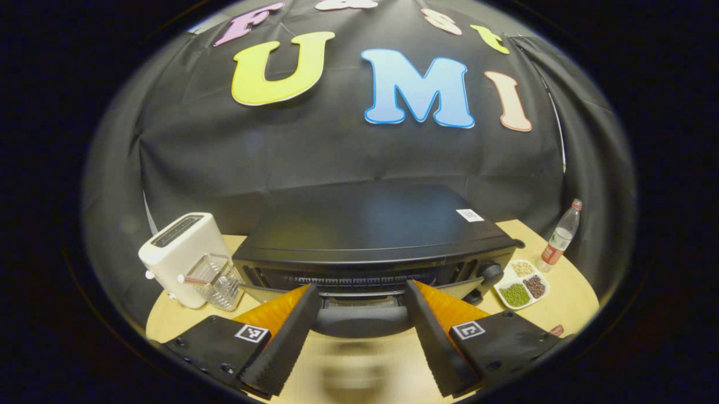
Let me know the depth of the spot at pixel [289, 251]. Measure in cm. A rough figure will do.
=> 18 cm
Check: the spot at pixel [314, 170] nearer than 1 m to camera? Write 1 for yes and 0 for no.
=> 1
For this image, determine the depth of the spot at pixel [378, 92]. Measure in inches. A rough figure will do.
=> 17 in
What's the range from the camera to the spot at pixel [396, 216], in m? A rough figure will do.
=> 0.25 m
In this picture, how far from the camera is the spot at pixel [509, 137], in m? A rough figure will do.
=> 0.48 m
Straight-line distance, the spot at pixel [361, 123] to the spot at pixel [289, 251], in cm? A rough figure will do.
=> 43 cm
